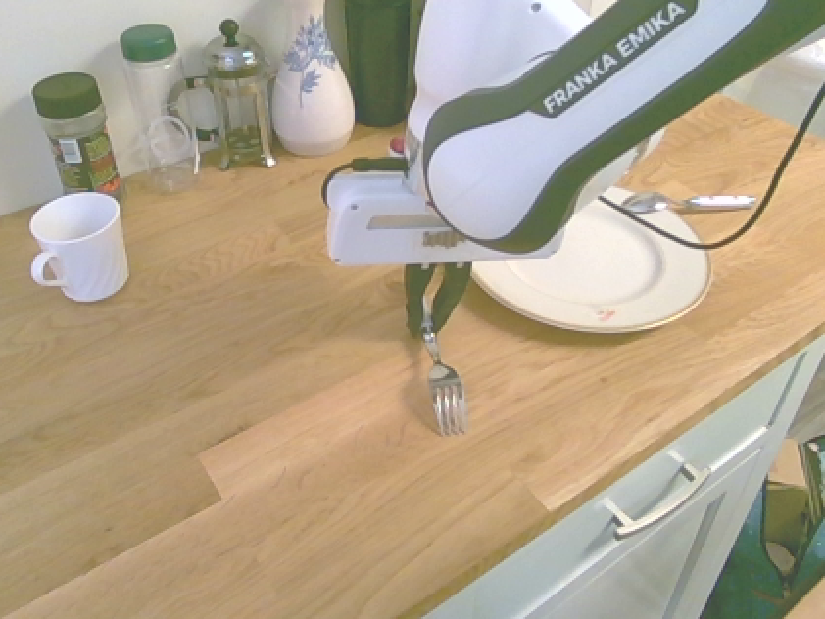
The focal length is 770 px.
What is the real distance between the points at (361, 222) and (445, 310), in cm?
13.9
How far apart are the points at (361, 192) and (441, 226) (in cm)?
7.5
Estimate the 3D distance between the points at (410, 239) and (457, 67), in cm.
16.7
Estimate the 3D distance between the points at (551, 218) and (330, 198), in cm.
23.1
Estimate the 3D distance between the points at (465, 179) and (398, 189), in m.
0.17
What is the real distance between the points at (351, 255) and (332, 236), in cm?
2.7
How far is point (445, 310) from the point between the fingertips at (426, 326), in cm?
3.6
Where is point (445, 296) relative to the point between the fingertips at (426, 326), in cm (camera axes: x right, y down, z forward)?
1.5, -3.1, -3.9
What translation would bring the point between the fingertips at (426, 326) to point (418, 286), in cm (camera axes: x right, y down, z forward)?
-1.0, -4.0, -5.1
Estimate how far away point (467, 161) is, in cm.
42.2
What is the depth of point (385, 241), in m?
0.62
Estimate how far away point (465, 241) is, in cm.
63.5
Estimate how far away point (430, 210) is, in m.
0.60
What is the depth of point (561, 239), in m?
0.64
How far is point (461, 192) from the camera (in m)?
0.43
